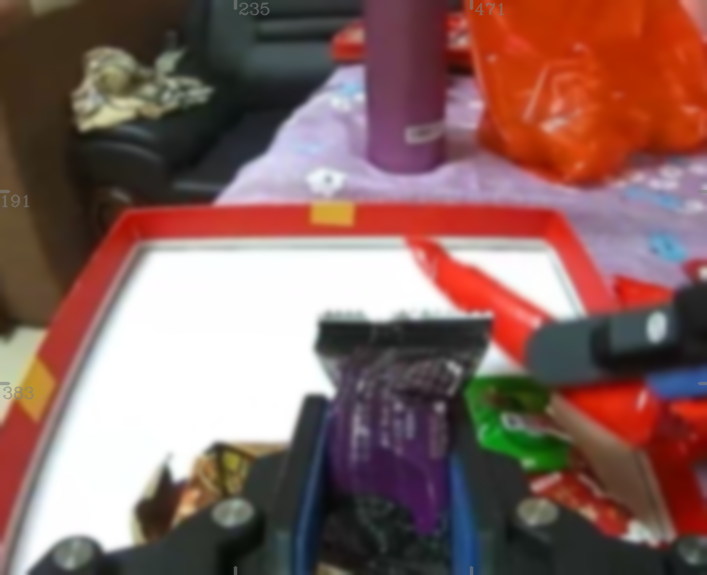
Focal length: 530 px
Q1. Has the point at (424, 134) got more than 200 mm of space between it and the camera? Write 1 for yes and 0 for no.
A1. 1

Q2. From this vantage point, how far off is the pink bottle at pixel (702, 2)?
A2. 426 mm

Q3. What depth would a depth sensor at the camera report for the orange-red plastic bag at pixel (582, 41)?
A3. 355 mm

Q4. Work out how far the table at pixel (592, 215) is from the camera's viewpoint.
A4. 338 mm

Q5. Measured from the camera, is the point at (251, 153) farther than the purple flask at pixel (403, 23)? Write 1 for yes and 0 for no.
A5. 1

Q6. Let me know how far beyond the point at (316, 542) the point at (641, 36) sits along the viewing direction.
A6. 258 mm

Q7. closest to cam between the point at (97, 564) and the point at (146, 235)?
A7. the point at (97, 564)

